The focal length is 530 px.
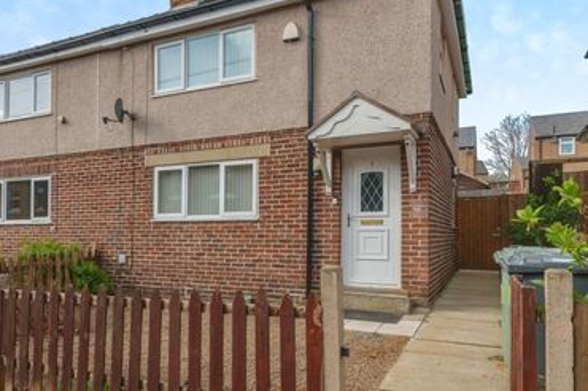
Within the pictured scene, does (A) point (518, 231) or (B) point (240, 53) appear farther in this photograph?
(A) point (518, 231)

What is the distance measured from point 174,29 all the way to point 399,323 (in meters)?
7.08

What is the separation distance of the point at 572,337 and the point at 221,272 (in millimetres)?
7373

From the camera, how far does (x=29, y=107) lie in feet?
40.8

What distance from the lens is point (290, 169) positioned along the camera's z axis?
9.60m

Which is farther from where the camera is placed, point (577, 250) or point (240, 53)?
point (240, 53)

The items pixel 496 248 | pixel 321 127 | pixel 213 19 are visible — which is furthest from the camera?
pixel 496 248

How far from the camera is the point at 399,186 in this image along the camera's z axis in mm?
9131

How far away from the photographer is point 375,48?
9.22m

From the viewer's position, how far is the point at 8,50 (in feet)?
42.1

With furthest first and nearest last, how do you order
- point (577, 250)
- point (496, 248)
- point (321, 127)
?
point (496, 248), point (321, 127), point (577, 250)

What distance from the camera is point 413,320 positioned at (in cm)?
801

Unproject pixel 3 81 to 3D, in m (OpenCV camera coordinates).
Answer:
(-7.44, -2.94, 12.84)

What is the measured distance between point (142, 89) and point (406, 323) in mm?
7071

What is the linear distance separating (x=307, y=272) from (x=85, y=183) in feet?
18.3

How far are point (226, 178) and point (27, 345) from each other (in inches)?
236

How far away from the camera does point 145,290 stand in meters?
10.6

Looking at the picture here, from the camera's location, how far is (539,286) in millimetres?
4517

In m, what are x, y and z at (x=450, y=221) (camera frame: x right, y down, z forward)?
(3.78, 0.66, 13.96)

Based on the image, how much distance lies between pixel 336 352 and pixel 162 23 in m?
8.98

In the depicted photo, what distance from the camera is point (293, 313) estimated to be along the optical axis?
364 centimetres

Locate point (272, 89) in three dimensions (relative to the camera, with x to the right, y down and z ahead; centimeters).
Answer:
(-43, -193, 987)

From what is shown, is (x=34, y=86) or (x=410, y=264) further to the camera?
(x=34, y=86)
